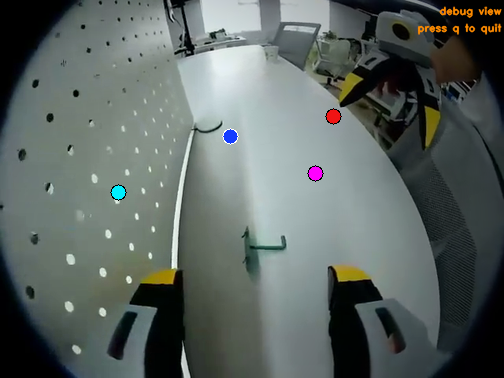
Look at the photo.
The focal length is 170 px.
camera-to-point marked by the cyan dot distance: 9 centimeters.
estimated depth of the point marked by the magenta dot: 22 centimeters.
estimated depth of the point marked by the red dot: 30 centimeters.
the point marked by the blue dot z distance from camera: 27 centimeters.
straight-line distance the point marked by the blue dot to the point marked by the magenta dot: 15 centimeters.
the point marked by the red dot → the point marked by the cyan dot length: 38 centimeters.
